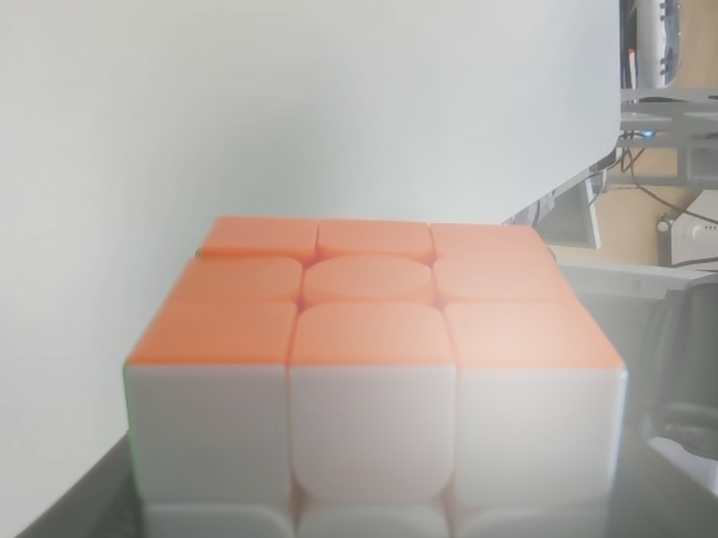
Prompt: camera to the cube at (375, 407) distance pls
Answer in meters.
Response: 0.084 m

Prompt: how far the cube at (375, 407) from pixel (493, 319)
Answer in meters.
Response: 0.019 m

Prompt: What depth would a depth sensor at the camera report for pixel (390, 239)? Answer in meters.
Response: 0.120 m

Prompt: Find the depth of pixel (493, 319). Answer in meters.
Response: 0.094 m

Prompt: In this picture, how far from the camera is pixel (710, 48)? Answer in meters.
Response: 3.006 m

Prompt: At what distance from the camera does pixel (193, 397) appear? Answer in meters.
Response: 0.084 m

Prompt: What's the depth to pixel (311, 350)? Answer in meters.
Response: 0.086 m

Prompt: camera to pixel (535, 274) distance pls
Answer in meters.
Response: 0.108 m

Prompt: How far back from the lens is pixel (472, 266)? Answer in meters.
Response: 0.110 m

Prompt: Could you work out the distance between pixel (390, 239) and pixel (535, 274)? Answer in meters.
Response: 0.023 m

